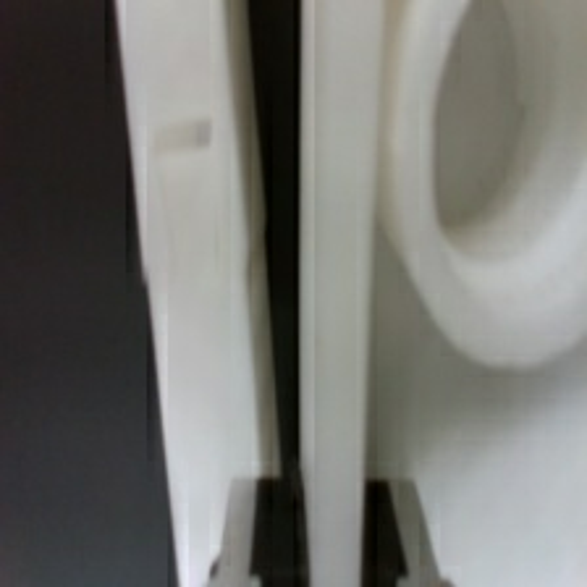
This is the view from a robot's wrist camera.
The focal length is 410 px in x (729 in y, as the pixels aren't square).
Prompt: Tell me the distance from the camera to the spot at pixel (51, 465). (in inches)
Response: about 4.8 inches

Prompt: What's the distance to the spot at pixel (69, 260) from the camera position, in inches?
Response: about 4.5 inches

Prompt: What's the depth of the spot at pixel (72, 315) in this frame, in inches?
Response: about 4.6 inches

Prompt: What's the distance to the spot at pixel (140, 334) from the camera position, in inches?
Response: about 4.6 inches

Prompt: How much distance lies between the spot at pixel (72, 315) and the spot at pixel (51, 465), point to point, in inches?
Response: about 1.1 inches

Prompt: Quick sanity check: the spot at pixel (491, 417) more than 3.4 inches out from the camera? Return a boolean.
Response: true

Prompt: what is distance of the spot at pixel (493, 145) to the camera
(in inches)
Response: about 4.2 inches

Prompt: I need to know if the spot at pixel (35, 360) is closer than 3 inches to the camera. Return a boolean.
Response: false

